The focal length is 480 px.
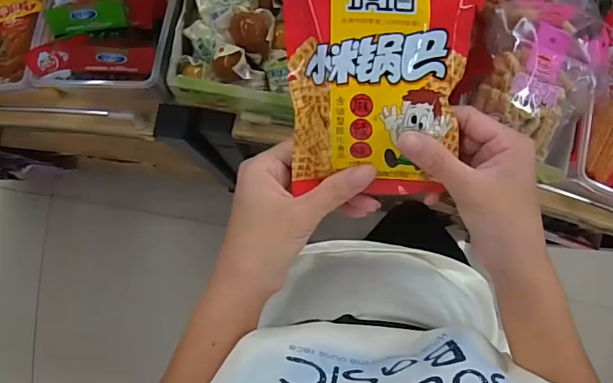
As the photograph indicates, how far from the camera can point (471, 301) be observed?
452 mm

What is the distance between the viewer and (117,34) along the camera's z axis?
0.47 metres

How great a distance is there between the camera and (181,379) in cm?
34.2

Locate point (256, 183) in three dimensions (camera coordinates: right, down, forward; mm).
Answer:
(-34, -6, 330)

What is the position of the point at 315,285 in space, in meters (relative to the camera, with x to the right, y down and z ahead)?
(0.008, 0.086, 0.437)

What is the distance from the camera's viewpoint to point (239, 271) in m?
0.32

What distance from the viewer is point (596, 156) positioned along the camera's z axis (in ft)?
1.74

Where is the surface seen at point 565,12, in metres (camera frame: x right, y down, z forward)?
(0.262, -0.198, 0.428)

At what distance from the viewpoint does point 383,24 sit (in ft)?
0.92

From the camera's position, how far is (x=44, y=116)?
60.1 centimetres

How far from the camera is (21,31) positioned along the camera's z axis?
0.48 metres

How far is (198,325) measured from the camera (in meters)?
0.34
